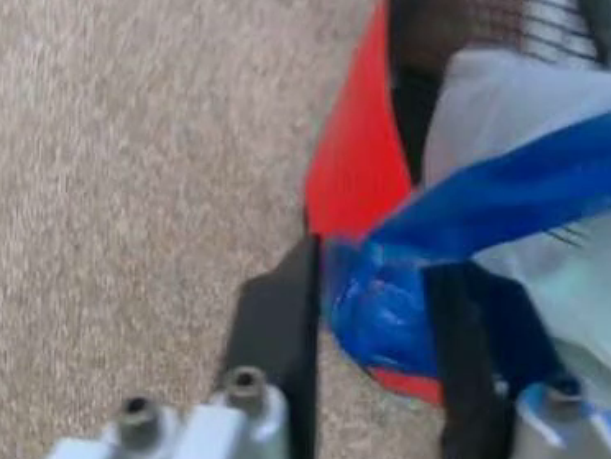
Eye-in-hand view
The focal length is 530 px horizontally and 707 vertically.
1. Tell me the distance between the camera and point x=201, y=275.
Its depth is about 32.9 centimeters.
2. is point x=0, y=22 nearer to camera compared to point x=13, y=441
No
3. Need depth of point x=5, y=139 from the camera.
Maybe 31.2 centimeters.
4. Is point x=28, y=191 less than 63 centimeters from the camera?
Yes
